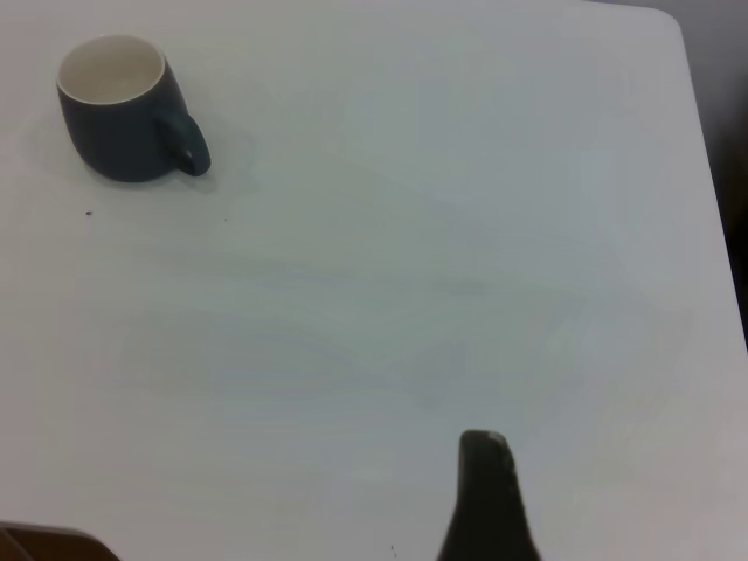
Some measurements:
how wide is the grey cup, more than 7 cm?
Yes
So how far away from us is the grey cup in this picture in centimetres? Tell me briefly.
Roughly 54 cm from the viewpoint.
